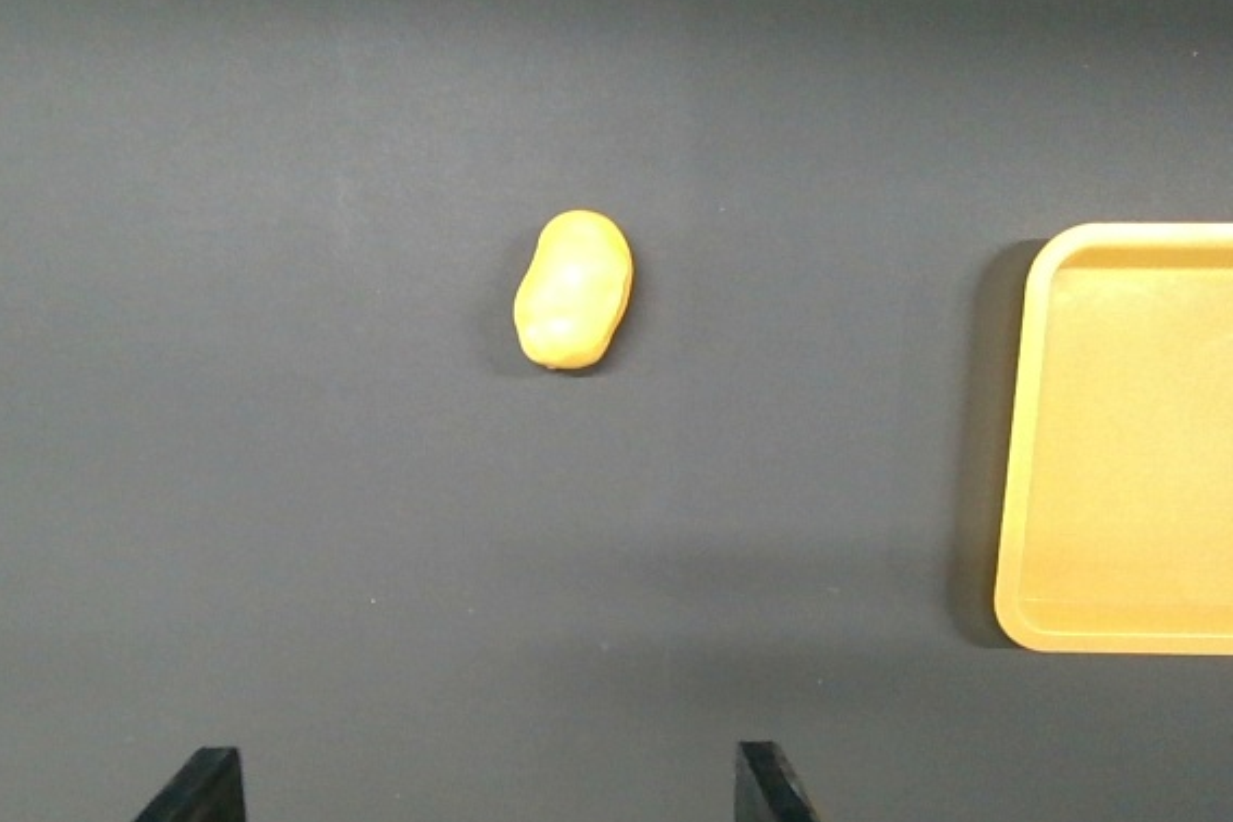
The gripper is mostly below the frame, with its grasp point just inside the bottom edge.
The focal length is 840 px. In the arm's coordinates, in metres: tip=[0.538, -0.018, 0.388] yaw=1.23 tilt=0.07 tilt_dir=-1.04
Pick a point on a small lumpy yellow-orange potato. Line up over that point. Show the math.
Small lumpy yellow-orange potato: at (574, 289)
Spot straight below the gripper: (558, 492)
Gap right in the picture ≈ 0.012 m
Gap up in the picture ≈ 0.124 m
Picture right, in the arm's axes = (cos(yaw), sin(yaw)) = (cos(1.23), sin(1.23)) = (0.334, 0.942)
Picture up, in the arm's axes = (-sin(yaw), cos(yaw)) = (-0.942, 0.334)
Move = gap right × picture right + gap up × picture up = 0.012 × (0.334, 0.942) + 0.124 × (-0.942, 0.334) = (-0.113, 0.053) m
New position = tip + move = (0.538, -0.018) + (-0.113, 0.053) = (0.425, 0.035) m
Length of the move = √((-0.113)² + 0.053²) = 0.125 m
Lined up to begin with (within 0.02 m)? 0.125 ≥ 0.02, so no
